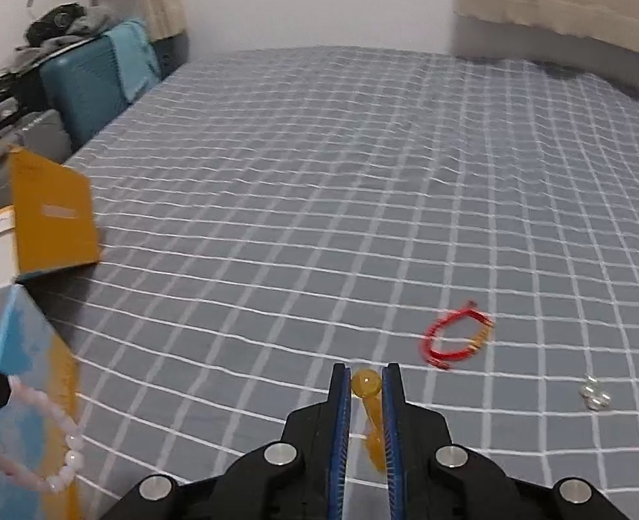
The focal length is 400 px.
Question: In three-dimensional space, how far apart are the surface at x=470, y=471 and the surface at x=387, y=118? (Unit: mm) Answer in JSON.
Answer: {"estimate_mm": 778}

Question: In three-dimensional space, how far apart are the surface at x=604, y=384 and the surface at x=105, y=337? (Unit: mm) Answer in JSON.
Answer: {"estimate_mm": 501}

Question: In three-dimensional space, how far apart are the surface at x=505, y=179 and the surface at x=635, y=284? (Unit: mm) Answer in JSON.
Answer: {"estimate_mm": 268}

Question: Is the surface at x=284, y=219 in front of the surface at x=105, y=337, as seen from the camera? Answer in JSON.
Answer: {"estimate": false}

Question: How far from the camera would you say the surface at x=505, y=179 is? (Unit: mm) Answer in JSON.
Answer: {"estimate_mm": 574}

